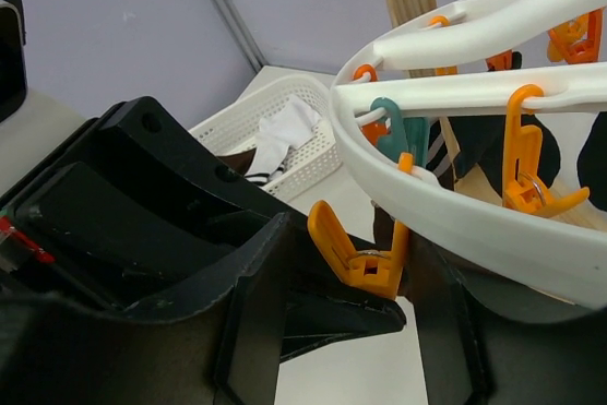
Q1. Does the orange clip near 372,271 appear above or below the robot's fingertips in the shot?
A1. below

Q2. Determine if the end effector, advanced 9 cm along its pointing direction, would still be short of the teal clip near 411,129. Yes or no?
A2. no

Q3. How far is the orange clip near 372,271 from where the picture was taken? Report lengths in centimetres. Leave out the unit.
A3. 16.0

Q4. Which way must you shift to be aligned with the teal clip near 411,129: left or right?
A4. right

